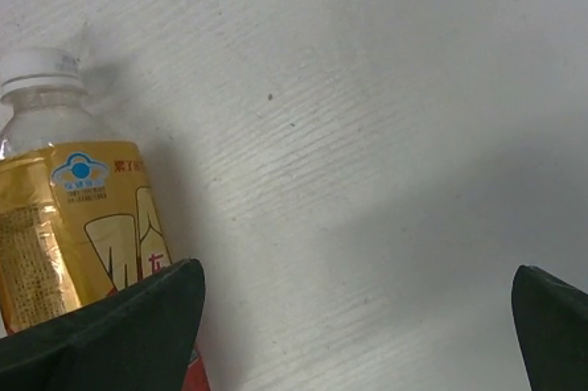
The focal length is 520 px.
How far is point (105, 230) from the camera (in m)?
0.198
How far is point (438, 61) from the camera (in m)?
0.235
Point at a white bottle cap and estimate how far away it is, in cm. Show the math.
Pixel: (25, 66)
Opposite edges: (38, 48), (42, 85)
Span in the image = √((42 − 38)² + (85 − 48)²) = 37 px
Actual span ≈ 1.5 cm
Depth = focal length × actual span ÷ span in the image = 520 × 1.5 ÷ 37 = 21.1 cm
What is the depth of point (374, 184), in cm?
24.2
